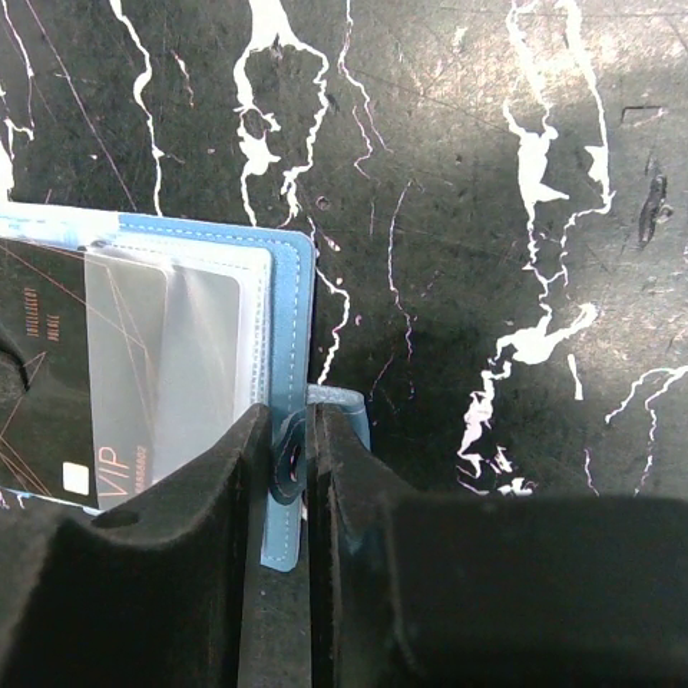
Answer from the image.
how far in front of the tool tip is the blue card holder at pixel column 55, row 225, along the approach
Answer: I'd say 0.052 m.
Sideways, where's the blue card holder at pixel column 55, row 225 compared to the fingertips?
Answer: 0.069 m left, more or less.
